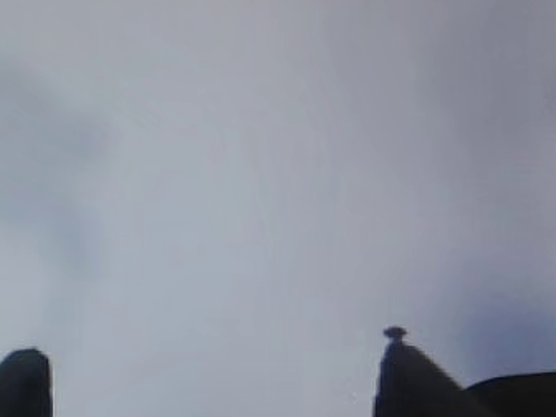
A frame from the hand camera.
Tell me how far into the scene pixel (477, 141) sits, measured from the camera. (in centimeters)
36.7 centimeters.
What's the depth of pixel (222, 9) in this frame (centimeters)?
35.4 centimeters.
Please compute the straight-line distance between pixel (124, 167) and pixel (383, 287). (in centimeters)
12.4 centimeters.
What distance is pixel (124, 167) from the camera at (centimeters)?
35.0 centimeters.
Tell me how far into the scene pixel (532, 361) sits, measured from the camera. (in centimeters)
37.0 centimeters.
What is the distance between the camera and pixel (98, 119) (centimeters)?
34.8 centimeters.
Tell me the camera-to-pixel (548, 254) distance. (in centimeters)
37.1 centimeters.
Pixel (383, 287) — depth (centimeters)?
36.2 centimeters.
